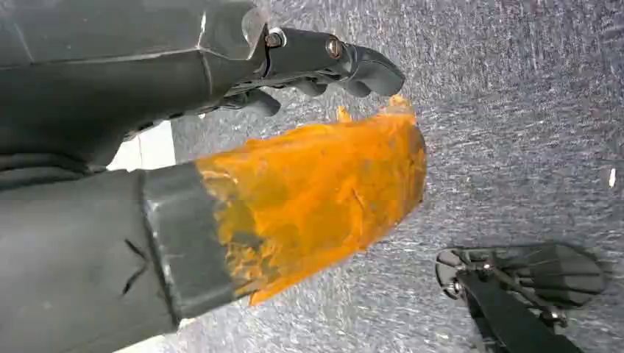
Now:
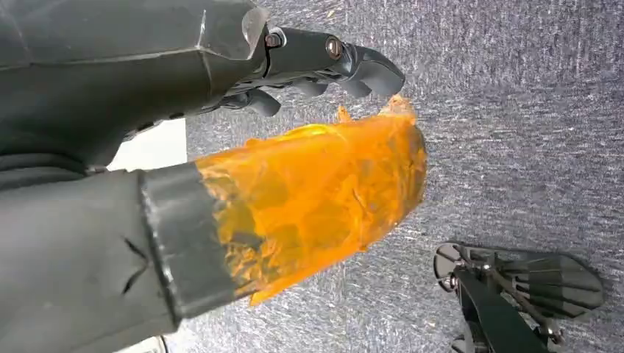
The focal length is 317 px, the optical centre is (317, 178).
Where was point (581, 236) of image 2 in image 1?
[572, 223]
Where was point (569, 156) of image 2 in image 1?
[544, 147]
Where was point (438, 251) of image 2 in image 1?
[438, 259]
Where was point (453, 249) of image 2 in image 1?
[452, 254]
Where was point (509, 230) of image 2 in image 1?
[503, 227]
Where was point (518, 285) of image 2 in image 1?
[521, 281]
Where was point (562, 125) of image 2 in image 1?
[532, 119]
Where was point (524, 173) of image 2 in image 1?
[506, 170]
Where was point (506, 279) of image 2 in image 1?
[509, 276]
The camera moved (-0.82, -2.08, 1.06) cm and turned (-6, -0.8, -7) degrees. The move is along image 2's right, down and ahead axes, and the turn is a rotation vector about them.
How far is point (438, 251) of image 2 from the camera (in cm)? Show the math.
Match in image 1: (438, 259)
Lens distortion: small
With the camera's turn undone = (438, 259) rotated by (6, 0.8, 7) degrees = (432, 239)
Disparity in y = 239 - 251 = -12 px
Pixels from centre = 239 - 178 = 61 px
Depth = (focal length * move down - pixels from centre * move ahead) / disparity = (317 * (-2.08) - 61 * 1.06) / (-12) = (-659.36 - 64.66) / (-12) = -724.02 / (-12) = 60.3 cm
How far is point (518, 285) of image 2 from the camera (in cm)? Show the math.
Match in image 1: (521, 281)
Lens distortion: small
With the camera's turn undone = (521, 281) rotated by (6, 0.8, 7) degrees = (509, 270)
Disparity in y = 270 - 285 = -15 px
Pixels from centre = 270 - 178 = 92 px
Depth = (focal length * move down - pixels from centre * move ahead) / disparity = (317 * (-2.08) - 92 * 1.06) / (-15) = (-659.36 - 97.52) / (-15) = -756.88 / (-15) = 50.5 cm
